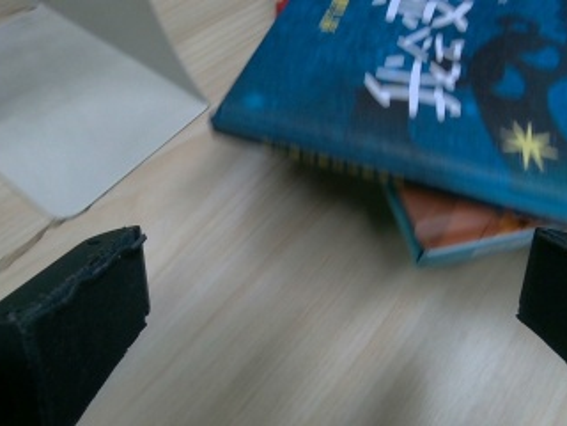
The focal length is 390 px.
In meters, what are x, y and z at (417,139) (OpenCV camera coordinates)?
(0.043, -0.024, 0.122)

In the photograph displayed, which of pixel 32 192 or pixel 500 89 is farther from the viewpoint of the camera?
pixel 32 192

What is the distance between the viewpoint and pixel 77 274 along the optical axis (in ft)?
0.208

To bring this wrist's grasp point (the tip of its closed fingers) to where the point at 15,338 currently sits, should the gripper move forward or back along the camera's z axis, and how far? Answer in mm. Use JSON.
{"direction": "back", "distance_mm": 61}

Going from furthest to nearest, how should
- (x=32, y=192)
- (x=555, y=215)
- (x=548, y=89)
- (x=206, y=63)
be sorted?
(x=206, y=63), (x=32, y=192), (x=548, y=89), (x=555, y=215)

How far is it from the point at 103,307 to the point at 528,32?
0.585 ft

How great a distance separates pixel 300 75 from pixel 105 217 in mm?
96

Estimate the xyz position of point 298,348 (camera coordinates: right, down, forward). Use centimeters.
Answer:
(0.5, 4.7, 13.3)

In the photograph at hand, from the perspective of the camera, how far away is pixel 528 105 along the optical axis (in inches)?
5.12

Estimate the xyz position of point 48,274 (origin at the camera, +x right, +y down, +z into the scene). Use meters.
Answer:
(-0.038, 0.010, 0.064)

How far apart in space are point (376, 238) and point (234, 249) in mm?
57

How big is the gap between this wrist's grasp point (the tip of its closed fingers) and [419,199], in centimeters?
3.2

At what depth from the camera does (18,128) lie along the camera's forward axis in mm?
184

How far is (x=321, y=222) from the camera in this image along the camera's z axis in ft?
0.522

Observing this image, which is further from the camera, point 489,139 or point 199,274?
point 199,274

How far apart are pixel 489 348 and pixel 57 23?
10.65 inches

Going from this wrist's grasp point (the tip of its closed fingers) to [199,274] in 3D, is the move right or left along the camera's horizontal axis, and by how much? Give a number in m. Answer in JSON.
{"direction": "left", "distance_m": 0.046}

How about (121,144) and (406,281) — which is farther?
(121,144)

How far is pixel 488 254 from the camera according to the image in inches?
5.95

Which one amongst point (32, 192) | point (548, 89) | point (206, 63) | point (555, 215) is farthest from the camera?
point (206, 63)

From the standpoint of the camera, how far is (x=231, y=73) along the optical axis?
205 mm

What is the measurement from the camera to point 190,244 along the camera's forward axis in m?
0.154

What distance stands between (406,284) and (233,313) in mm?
66

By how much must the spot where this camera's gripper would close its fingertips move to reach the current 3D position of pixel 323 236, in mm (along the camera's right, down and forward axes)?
(2, 2, 42)

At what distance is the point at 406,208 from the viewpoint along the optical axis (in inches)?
4.72

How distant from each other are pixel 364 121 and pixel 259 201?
0.059m

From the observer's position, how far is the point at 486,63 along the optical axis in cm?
14.2
